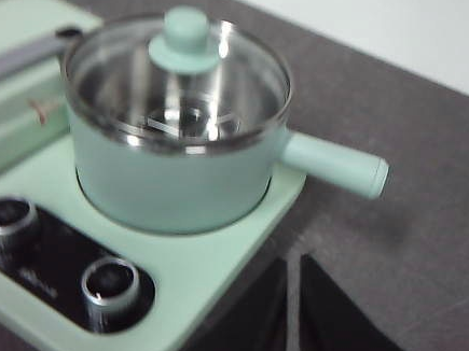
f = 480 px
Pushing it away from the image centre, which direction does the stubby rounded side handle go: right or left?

right

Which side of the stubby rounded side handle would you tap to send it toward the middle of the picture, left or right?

right

